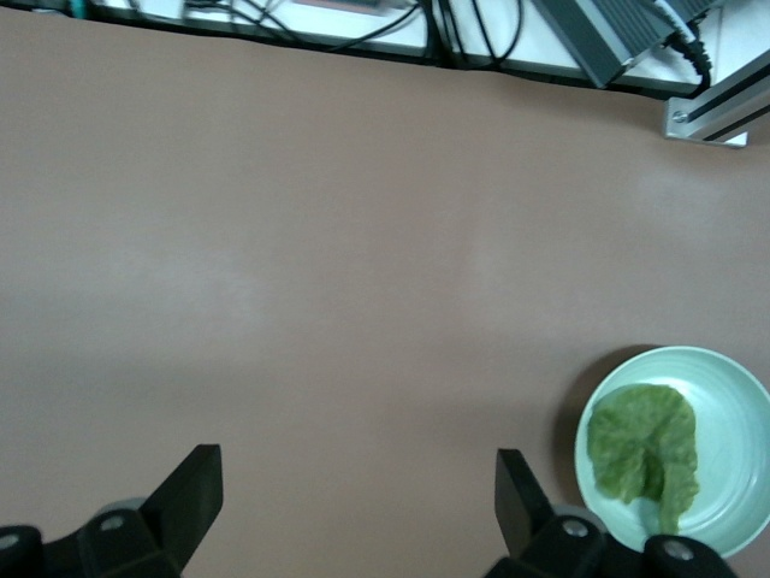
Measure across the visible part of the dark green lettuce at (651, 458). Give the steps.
True span ≈ 9.7 cm
Endpoints: (590, 458), (697, 458)
Span in the image = 697 - 590 = 107 px
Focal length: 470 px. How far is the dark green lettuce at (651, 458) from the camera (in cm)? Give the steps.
Distance from the camera = focal length * true span / span in the image = 470 * 9.7 / 107 = 42.6 cm
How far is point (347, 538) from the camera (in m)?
0.427
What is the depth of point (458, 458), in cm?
43.6
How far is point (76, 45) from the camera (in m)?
0.444
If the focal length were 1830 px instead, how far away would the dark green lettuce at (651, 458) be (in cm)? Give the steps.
Distance from the camera = focal length * true span / span in the image = 1830 * 9.7 / 107 = 165.9 cm
